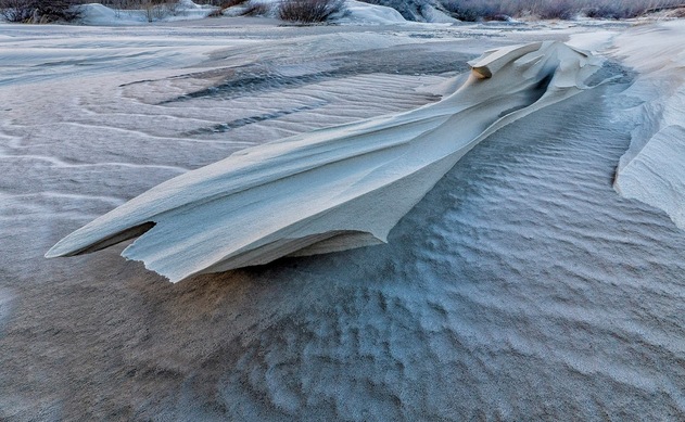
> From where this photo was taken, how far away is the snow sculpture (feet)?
5.0 feet
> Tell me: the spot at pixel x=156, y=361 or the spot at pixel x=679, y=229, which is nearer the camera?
The spot at pixel x=156, y=361
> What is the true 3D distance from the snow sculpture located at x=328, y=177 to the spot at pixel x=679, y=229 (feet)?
3.4 feet
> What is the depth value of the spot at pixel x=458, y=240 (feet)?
4.9 feet
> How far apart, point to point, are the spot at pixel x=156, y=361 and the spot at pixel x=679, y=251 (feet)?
4.5 feet
